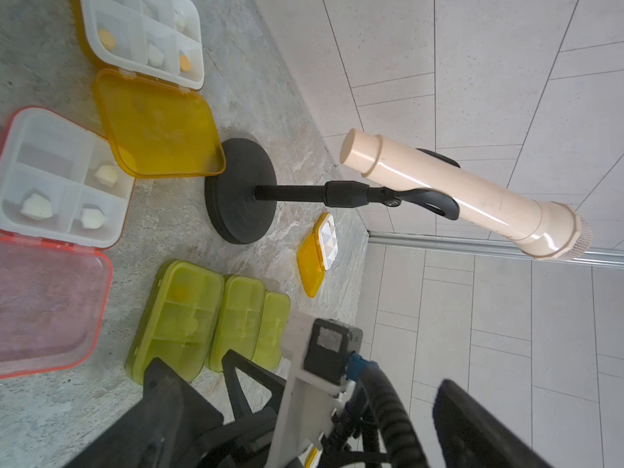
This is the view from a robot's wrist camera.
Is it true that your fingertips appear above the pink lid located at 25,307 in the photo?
No.
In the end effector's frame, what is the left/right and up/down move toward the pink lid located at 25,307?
Go 16.3 centimetres to the left and 2.2 centimetres down.
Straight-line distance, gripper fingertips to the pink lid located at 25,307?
My estimate: 17.7 centimetres.
